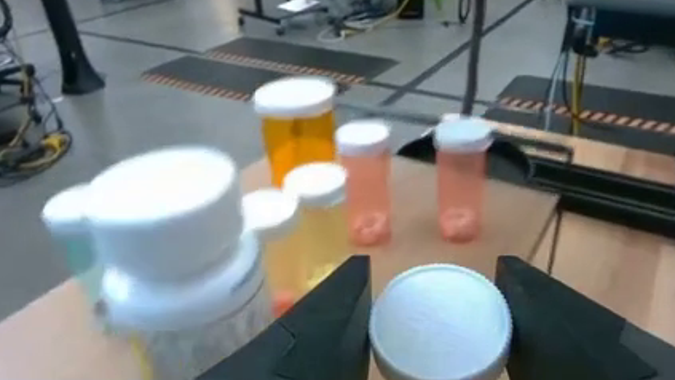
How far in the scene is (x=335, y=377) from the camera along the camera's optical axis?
0.070 meters

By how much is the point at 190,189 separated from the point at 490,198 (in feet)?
0.664

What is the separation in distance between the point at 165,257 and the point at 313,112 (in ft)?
0.488

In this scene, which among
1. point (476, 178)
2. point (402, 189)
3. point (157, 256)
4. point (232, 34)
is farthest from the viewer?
point (232, 34)

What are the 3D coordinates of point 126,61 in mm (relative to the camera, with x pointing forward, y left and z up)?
(3739, 1457, 897)

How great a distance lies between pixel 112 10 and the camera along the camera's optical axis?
197.48 inches

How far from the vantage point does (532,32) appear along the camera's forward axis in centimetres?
375.9

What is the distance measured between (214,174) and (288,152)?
133 millimetres

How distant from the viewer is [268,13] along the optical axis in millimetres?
4246

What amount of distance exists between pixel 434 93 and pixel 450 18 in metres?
1.510

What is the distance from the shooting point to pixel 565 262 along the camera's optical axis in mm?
462

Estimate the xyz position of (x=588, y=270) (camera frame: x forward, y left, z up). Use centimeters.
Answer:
(45.0, -22.8, -7.3)

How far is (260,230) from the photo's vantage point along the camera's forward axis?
193mm

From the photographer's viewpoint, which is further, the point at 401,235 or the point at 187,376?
the point at 401,235

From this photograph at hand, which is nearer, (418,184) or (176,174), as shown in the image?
(176,174)

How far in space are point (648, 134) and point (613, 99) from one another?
443mm

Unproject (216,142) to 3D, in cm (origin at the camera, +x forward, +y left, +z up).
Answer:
(260.9, 58.9, 23.2)

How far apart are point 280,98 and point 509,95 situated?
2851 mm

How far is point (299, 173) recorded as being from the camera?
22.2 centimetres

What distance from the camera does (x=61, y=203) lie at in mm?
218

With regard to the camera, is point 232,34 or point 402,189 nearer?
point 402,189

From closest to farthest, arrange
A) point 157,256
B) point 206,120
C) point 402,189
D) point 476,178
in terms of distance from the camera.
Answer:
point 157,256 < point 476,178 < point 402,189 < point 206,120

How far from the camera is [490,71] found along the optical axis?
10.549 ft
